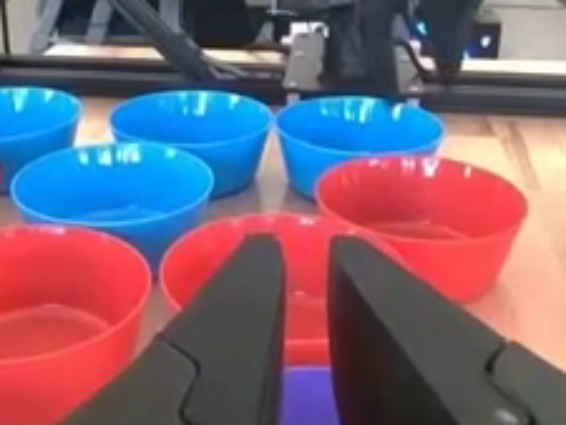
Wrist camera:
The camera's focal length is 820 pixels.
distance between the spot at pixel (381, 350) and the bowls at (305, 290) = 39.1 cm
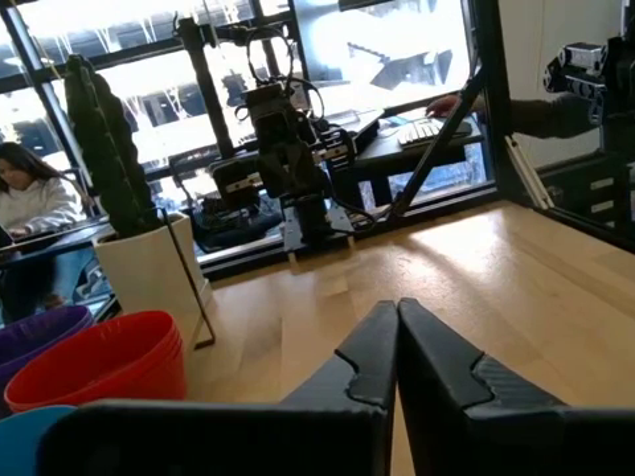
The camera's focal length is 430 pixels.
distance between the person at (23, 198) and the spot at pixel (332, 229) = 250.3 cm
